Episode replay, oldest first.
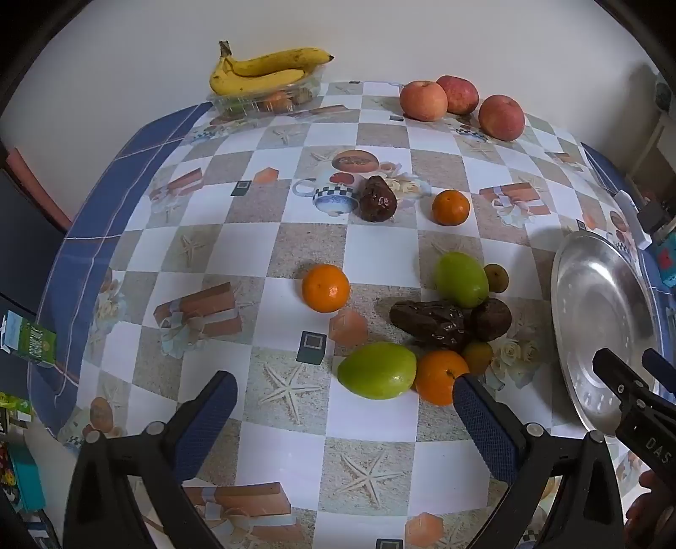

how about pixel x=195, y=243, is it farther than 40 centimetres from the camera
no

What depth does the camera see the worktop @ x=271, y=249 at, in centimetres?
23.2 centimetres

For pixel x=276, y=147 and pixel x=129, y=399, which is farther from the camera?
pixel x=276, y=147

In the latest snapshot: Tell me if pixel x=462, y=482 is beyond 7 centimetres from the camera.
yes

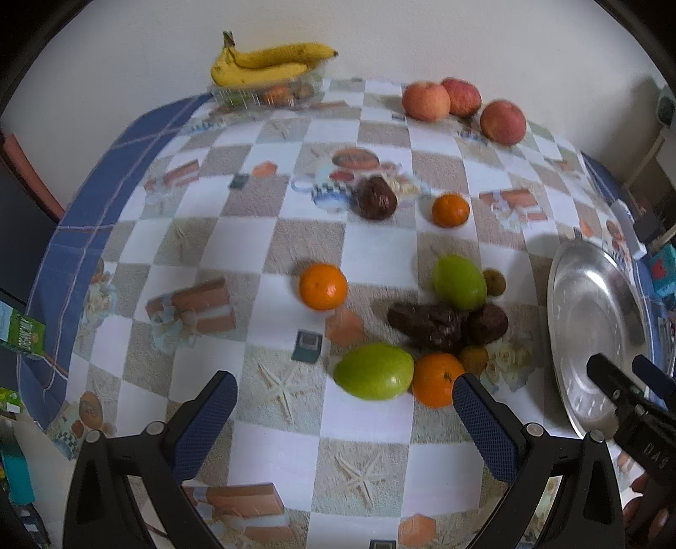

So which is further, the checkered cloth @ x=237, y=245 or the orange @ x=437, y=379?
the checkered cloth

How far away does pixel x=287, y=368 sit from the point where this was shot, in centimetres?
18.6 centimetres

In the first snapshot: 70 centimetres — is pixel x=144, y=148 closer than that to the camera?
yes

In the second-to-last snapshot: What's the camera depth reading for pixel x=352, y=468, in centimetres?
15.9 centimetres

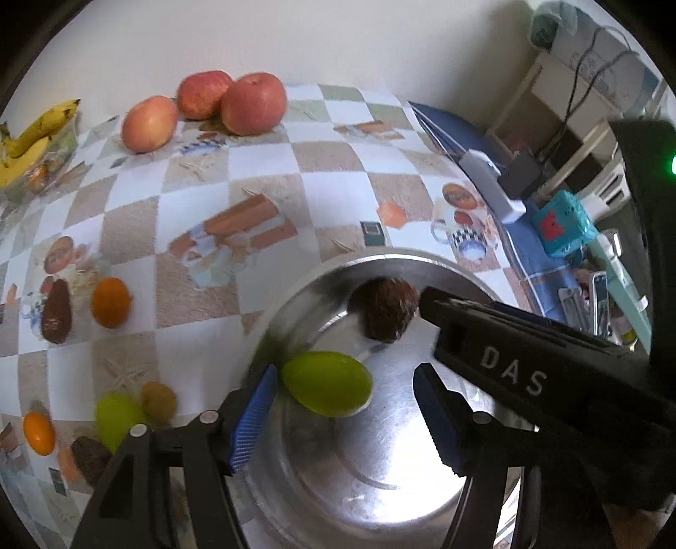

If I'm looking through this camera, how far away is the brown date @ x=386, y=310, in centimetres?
17.7 centimetres

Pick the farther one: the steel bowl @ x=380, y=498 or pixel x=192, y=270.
pixel x=192, y=270

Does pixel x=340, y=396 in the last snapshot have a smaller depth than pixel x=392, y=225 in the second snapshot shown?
yes

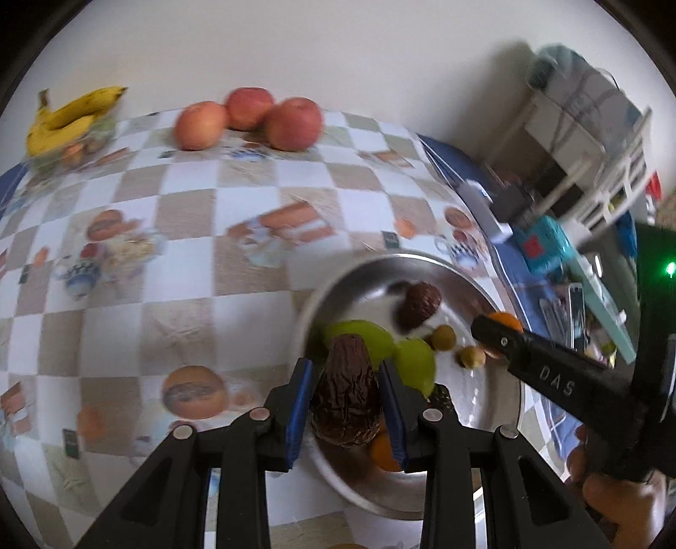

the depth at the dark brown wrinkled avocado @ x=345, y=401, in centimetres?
10.4 centimetres

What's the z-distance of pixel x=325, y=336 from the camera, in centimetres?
19.3 centimetres

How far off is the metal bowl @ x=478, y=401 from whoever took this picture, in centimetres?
22.4 centimetres

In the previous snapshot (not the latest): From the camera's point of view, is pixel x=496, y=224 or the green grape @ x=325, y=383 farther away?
pixel x=496, y=224

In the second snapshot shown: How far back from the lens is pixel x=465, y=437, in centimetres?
16.4 centimetres

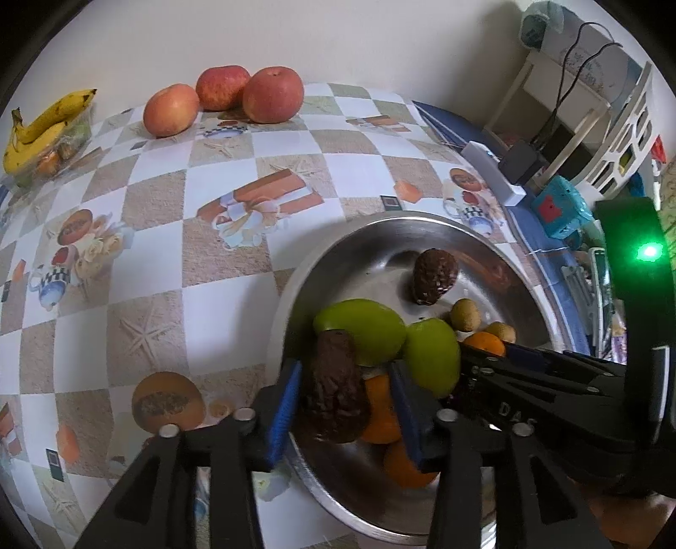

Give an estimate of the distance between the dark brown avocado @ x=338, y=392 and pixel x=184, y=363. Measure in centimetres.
9.9 centimetres

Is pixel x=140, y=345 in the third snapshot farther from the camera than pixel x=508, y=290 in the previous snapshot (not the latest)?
no

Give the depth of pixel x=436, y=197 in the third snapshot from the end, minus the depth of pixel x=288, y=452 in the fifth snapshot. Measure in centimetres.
15.1 centimetres

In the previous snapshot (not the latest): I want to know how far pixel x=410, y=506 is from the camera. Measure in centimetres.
13.7 centimetres

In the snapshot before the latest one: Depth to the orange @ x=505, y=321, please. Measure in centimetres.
16.0 centimetres

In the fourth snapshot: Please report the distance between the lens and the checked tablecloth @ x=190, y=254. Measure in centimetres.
20.1 centimetres

